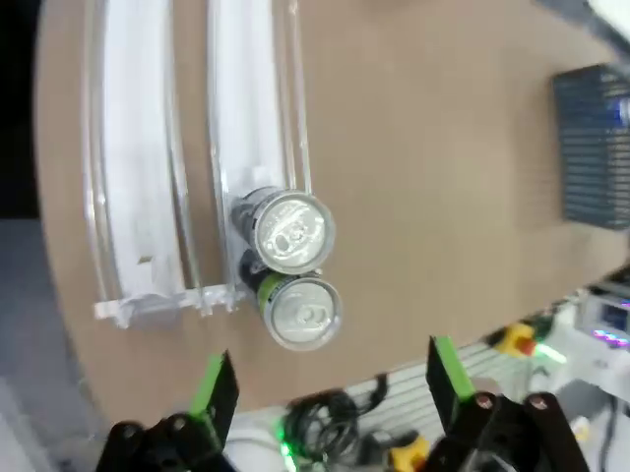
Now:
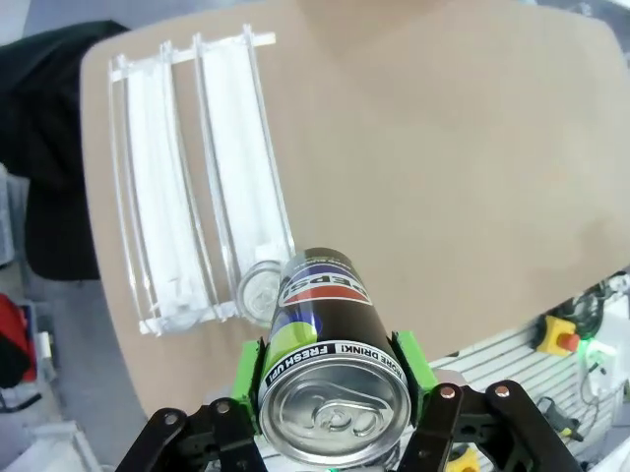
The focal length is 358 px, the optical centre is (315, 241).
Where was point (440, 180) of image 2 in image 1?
[457, 176]
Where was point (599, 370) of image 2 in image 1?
[543, 372]
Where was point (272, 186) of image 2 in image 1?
[283, 152]
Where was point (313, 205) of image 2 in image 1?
[326, 182]
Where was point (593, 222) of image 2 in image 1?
[573, 240]
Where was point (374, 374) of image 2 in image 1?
moved
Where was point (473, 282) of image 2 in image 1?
[466, 286]
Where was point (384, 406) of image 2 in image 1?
moved
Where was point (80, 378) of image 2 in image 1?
[1, 321]
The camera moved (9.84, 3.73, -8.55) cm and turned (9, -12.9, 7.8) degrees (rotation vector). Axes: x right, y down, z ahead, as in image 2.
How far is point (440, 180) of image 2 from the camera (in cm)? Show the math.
Match in image 1: (457, 176)
Lens distortion: too large to triangulate
Depth by eye ~ 49.8 cm
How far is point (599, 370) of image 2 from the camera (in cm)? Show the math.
Match in image 1: (543, 372)
Lens distortion: too large to triangulate
Depth by eye ~ 64.0 cm
